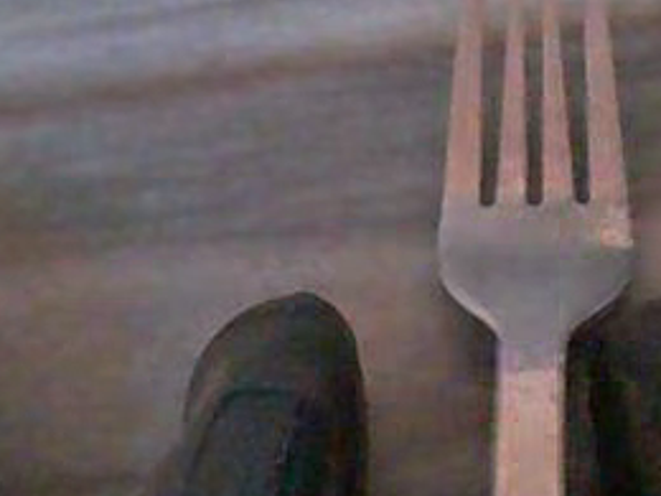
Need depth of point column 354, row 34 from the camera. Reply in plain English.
The distance between the camera and point column 354, row 34 comes out to 6.7 inches.

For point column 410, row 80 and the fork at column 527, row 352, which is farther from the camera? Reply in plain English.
Of point column 410, row 80 and the fork at column 527, row 352, the more distant from the viewpoint is point column 410, row 80.

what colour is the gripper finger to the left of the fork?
black / very dark

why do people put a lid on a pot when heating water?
It keeps the heat in so the water boils faster.

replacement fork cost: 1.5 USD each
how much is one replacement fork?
1.5 USD

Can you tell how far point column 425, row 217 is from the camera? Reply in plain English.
From the lens, point column 425, row 217 is about 5.3 inches away.

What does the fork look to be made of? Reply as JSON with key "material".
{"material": "metal"}

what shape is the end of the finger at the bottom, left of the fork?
rounded

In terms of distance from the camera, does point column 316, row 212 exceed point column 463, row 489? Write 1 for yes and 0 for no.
1

